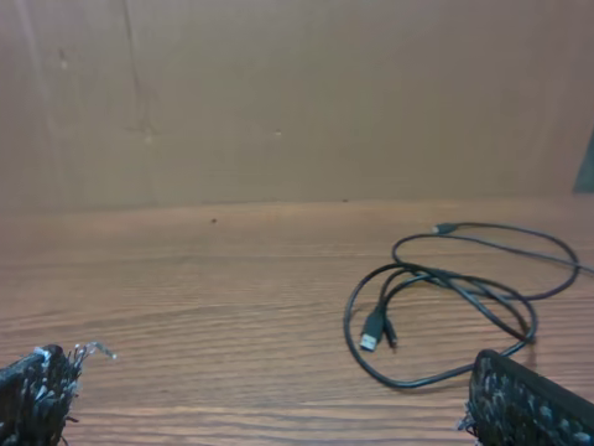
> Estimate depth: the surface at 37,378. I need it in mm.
76 millimeters
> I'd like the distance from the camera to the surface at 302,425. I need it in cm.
28.8 centimeters
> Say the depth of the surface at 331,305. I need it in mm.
410 millimeters
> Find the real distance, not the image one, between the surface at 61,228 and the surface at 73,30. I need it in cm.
27.4 centimeters
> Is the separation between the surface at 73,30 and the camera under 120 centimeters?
yep
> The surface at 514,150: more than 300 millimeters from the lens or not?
yep
